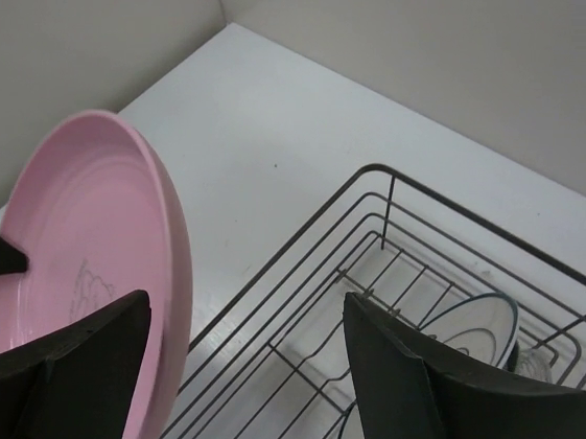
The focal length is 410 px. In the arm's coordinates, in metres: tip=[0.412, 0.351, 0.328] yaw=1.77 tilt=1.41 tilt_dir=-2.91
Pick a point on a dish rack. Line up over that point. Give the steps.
Dish rack: pixel (266, 391)
Where the gripper would land: (313, 421)
Error right in the image ≈ -0.046 m
Error up in the image ≈ 0.030 m
Image right, in the arm's axes = (cos(yaw), sin(yaw)) = (cos(1.77), sin(1.77)) = (-0.198, 0.980)
Image up, in the arm's axes = (-sin(yaw), cos(yaw)) = (-0.980, -0.198)
Move = error right × image right + error up × image up = -0.046 × (-0.198, 0.980) + 0.030 × (-0.980, -0.198) = (-0.020, -0.051) m
New position = tip + move = (0.412, 0.351) + (-0.020, -0.051) = (0.392, 0.300) m
Length of the move = √((-0.020)² + (-0.051)²) = 0.055 m
Lined up already (within 0.02 m)? 0.055 ≥ 0.02, so no
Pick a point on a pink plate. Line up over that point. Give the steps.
Pink plate: pixel (95, 216)
Where the gripper would land: (313, 421)
Error right in the image ≈ -0.099 m
Error up in the image ≈ 0.075 m
Image right, in the arm's axes = (cos(yaw), sin(yaw)) = (cos(1.77), sin(1.77)) = (-0.198, 0.980)
Image up, in the arm's axes = (-sin(yaw), cos(yaw)) = (-0.980, -0.198)
Move = error right × image right + error up × image up = -0.099 × (-0.198, 0.980) + 0.075 × (-0.980, -0.198) = (-0.054, -0.112) m
New position = tip + move = (0.412, 0.351) + (-0.054, -0.112) = (0.358, 0.239) m
Length of the move = √((-0.054)² + (-0.112)²) = 0.124 m
Lined up already (within 0.02 m)? 0.124 ≥ 0.02, so no
